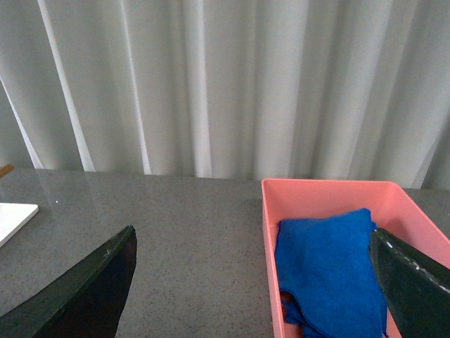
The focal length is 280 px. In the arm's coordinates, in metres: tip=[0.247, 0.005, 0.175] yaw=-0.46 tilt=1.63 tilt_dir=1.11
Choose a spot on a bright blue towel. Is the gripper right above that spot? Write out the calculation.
Bright blue towel: pixel (326, 263)
Where the gripper would land: below the picture
Error right in the picture ≈ 0.136 m
Error up in the picture ≈ 0.229 m
Picture right, in the arm's axes = (cos(yaw), sin(yaw)) = (cos(-0.46), sin(-0.46)) = (0.896, -0.444)
Picture up, in the arm's axes = (-sin(yaw), cos(yaw)) = (0.444, 0.896)
Move = error right * picture right + error up * picture up = 0.136 * (0.896, -0.444) + 0.229 * (0.444, 0.896) = (0.224, 0.145) m
Target = tip + move = (0.247, 0.005) + (0.224, 0.145) = (0.471, 0.150) m
Distance to move = sqrt(0.224^2 + 0.145^2) = 0.267 m
Lined up (within 0.02 m)? 0.267 >= 0.02, so no
